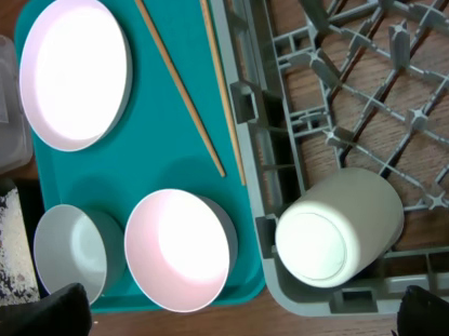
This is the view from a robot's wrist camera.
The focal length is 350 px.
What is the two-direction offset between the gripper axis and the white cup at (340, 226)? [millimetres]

Shift 56 millimetres right and 40 millimetres down.

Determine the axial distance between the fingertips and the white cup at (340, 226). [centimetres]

Still 10.2 centimetres.

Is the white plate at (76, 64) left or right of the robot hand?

Left, that's it.

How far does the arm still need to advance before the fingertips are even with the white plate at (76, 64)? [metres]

0.383 metres more.

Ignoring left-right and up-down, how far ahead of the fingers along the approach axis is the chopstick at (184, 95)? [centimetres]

Something like 30.3 centimetres.

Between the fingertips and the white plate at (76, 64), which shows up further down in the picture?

In the picture, the fingertips appear further down.

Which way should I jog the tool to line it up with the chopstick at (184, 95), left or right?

My answer: left.

